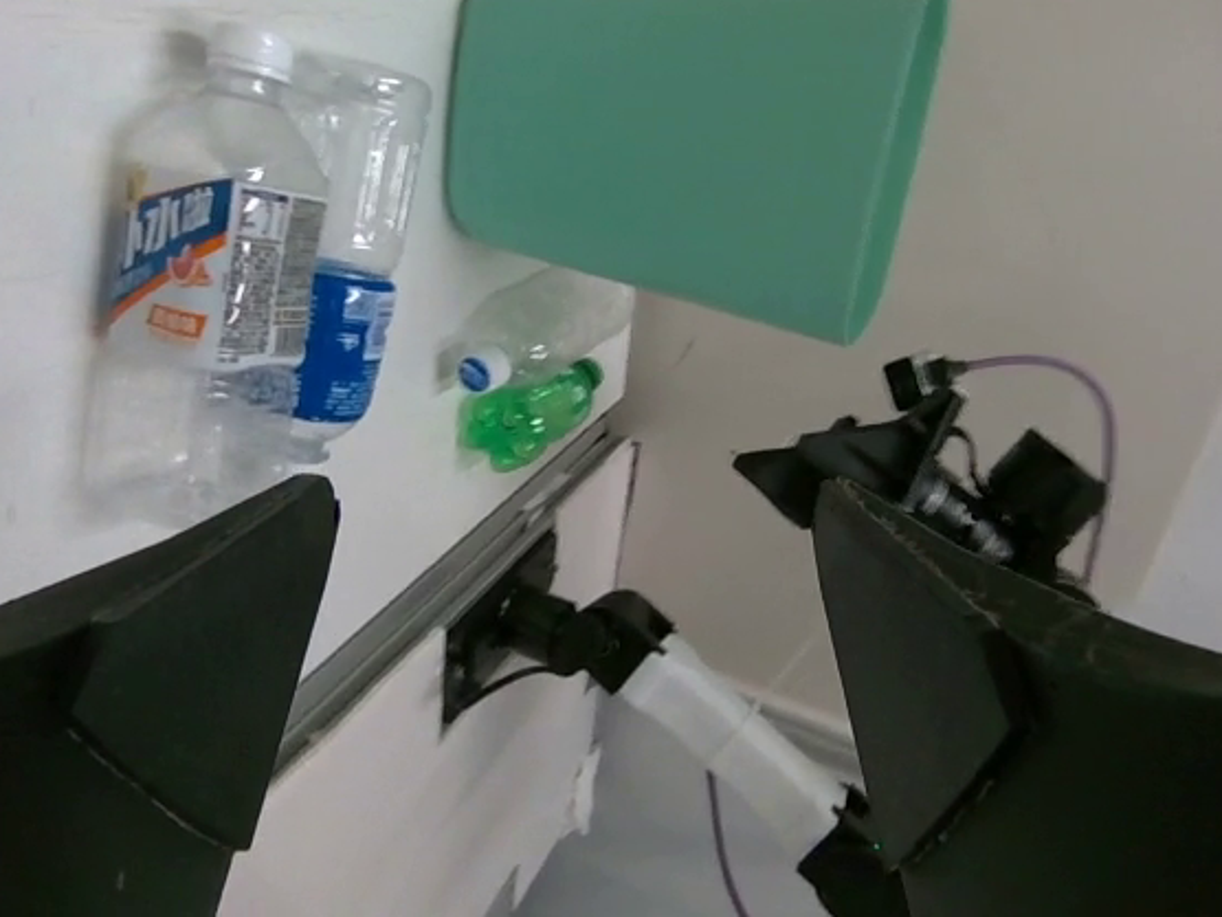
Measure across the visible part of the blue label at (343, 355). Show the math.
True size ≈ 7.2 cm
Opposite edges: (333, 420), (357, 271)
Size in pixels = √((357 − 333)² + (420 − 271)²) = 151 px
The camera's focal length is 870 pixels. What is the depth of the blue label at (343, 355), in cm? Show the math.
Depth = focal length × true size / size in pixels = 870 × 7.2 / 151 = 41.5 cm
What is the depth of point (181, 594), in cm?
9.8
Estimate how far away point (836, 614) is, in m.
0.14
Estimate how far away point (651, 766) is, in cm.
116.6
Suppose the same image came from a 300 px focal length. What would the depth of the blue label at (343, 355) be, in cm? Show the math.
Depth = focal length × true size / size in pixels = 300 × 7.2 / 151 = 14.3 cm
